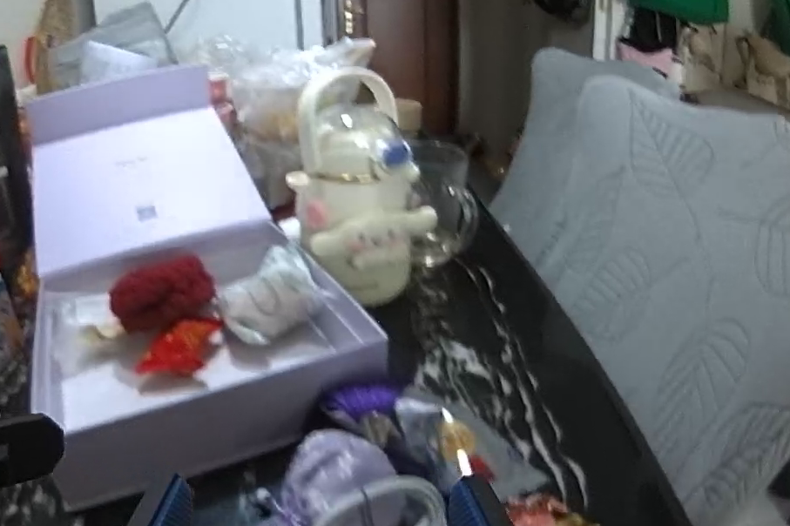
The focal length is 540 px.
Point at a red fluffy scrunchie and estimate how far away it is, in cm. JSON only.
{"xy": [150, 298], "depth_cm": 37.4}
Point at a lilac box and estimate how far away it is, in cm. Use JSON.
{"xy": [140, 176], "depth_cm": 50.8}
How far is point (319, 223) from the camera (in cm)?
40.8
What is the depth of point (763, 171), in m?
0.334
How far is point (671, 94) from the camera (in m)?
0.574
